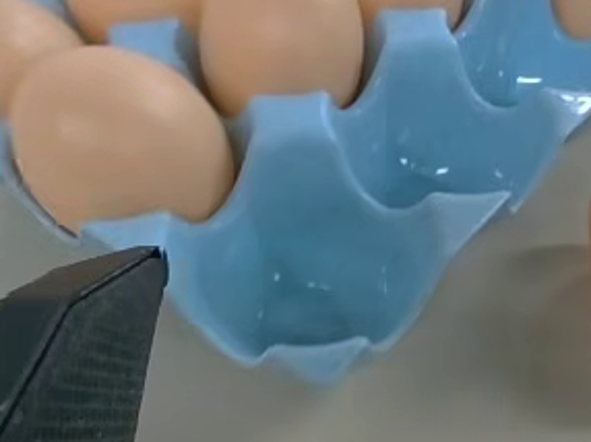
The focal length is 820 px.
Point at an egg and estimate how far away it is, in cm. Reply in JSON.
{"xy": [112, 137], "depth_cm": 14.8}
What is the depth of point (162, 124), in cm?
15.2
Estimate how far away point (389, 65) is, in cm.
18.4
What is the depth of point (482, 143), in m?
0.186
